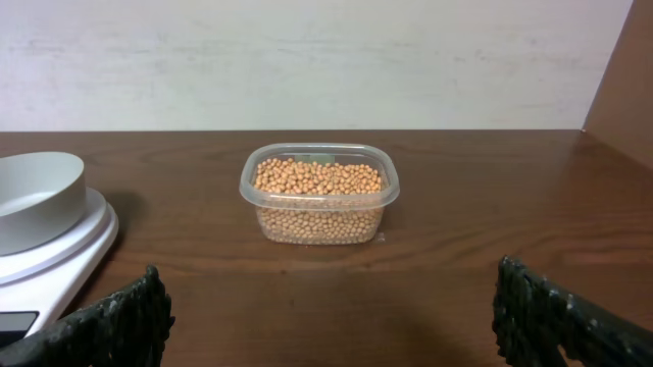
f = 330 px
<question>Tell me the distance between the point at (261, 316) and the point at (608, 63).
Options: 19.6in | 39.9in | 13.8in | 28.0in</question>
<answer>28.0in</answer>
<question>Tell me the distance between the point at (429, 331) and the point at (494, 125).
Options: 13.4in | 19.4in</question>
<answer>19.4in</answer>
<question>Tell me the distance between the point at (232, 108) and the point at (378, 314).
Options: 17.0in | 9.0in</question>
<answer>17.0in</answer>
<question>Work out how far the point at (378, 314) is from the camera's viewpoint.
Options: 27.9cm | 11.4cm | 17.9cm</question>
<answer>27.9cm</answer>
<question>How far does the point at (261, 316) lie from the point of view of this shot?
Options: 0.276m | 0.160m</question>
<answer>0.276m</answer>
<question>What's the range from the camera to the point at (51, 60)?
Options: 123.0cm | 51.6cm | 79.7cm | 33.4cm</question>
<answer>51.6cm</answer>
